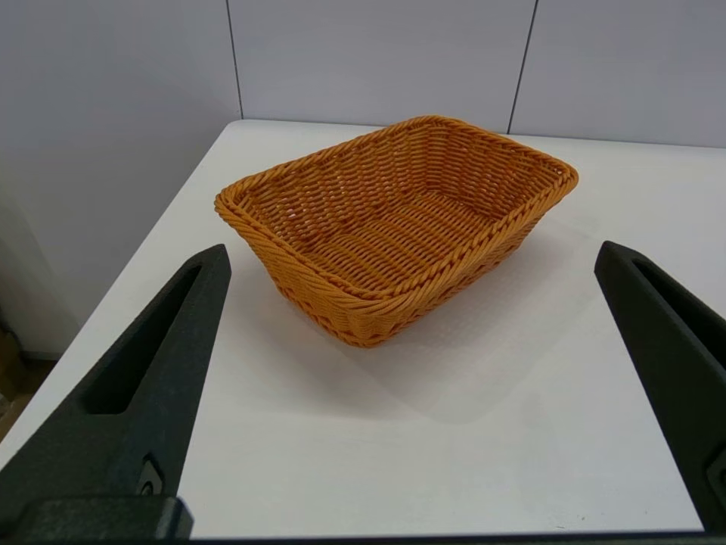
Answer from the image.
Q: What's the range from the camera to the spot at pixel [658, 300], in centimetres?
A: 9.6 cm
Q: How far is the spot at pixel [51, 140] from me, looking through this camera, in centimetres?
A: 81.0 cm
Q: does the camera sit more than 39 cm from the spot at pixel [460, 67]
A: yes
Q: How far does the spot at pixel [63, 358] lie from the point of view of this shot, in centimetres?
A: 36.2 cm
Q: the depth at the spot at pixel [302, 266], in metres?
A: 0.331 m
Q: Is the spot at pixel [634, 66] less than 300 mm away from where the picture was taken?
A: no
